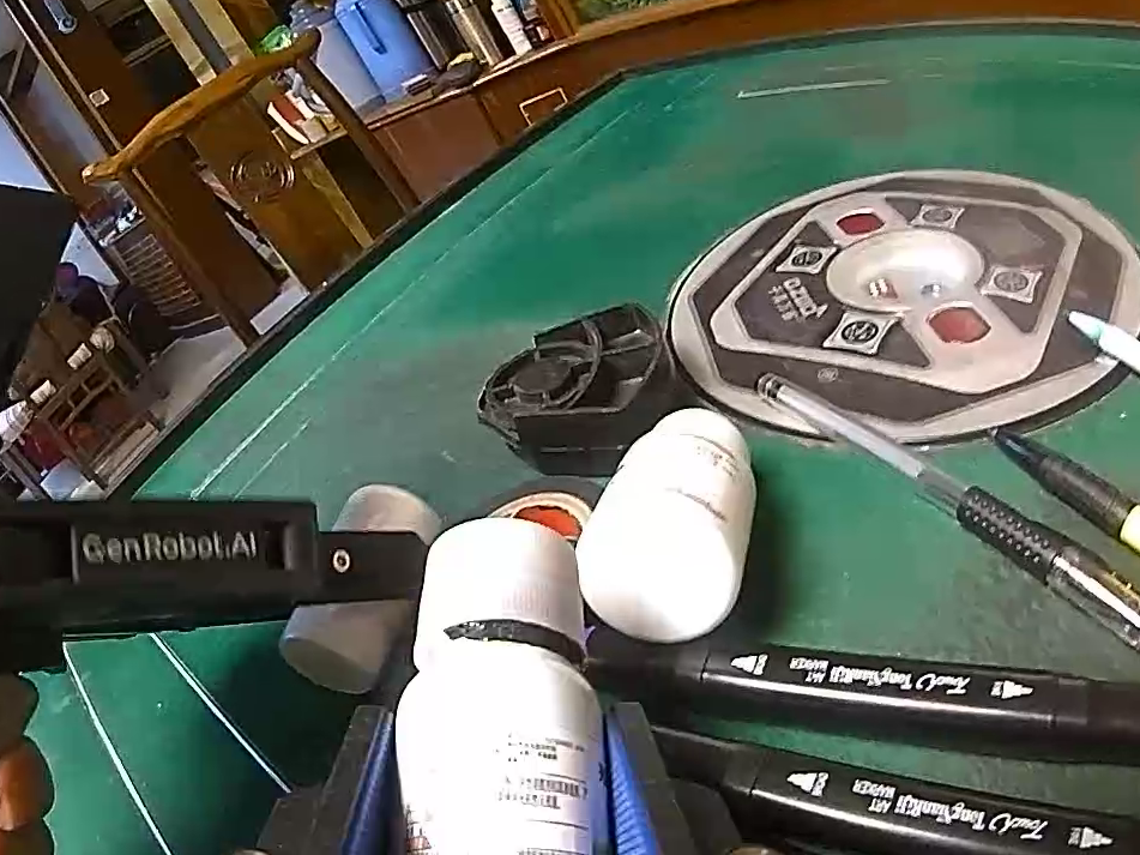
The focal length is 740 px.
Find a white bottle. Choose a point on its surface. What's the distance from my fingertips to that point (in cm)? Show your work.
Where the fingertips would meet: at (504, 736), depth ≈ 12.9 cm
White bottle: at (502, 805), depth ≈ 9.4 cm
Forward = object depth − fingertip depth = 9.4 − 12.9 = -3.5 cm
Right of the fingertips ≈ -0.1 cm
Down from the fingertips ≈ 0.0 cm
Distance = √(forward² + right² + down²) = √((-3.5)² + (-0.1)² + 0.0²) = 3.5 cm
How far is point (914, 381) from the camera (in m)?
0.191
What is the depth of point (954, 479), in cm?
16.3
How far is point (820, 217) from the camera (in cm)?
27.9
